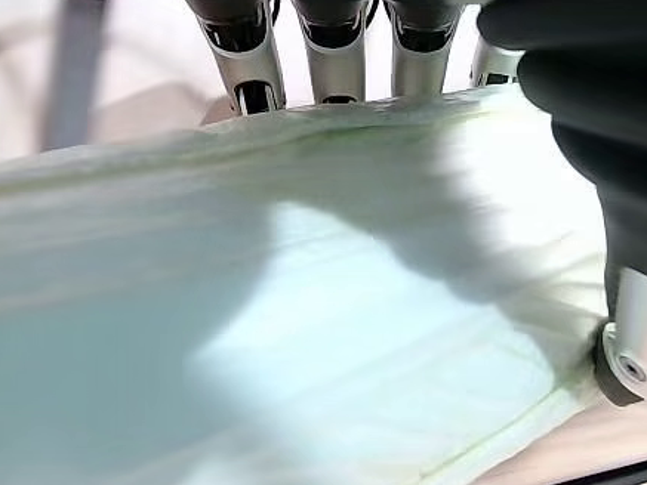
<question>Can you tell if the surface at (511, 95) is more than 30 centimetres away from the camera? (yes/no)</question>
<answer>no</answer>
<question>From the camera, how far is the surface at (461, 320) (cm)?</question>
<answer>around 11.1 centimetres</answer>
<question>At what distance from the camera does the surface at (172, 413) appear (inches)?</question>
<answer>around 4.0 inches</answer>
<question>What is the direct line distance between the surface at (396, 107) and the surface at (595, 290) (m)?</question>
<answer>around 0.074 metres</answer>
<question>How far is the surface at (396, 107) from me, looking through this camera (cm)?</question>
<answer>around 13.2 centimetres</answer>
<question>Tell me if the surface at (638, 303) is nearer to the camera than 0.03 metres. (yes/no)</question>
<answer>no</answer>
